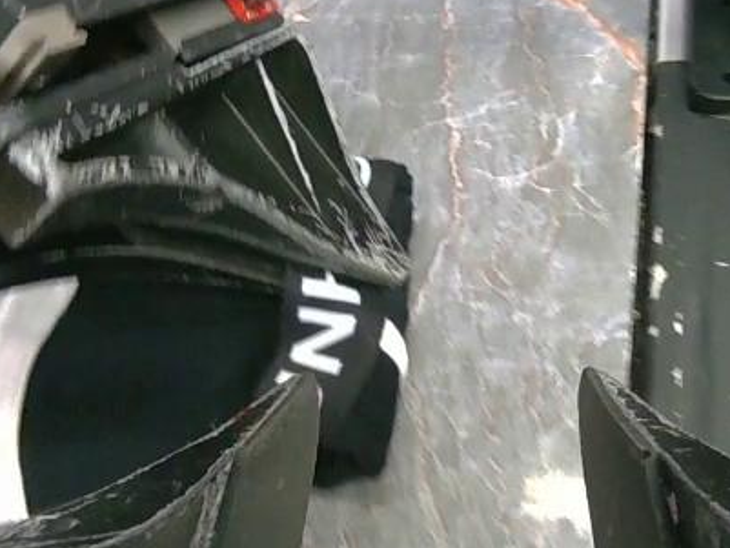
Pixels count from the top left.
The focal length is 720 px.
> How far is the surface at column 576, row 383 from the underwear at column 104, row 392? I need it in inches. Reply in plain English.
Straight line: 5.7 inches.
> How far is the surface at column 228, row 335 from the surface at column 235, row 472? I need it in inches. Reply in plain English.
Straight line: 5.3 inches.
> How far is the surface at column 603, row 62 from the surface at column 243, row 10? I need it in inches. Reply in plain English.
Straight line: 6.1 inches.
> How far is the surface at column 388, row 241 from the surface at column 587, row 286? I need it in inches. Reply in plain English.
Straight line: 2.7 inches.
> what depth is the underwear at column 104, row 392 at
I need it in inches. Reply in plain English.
That's 8.8 inches.
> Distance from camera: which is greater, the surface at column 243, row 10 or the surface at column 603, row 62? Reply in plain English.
The surface at column 603, row 62 sits farther back.
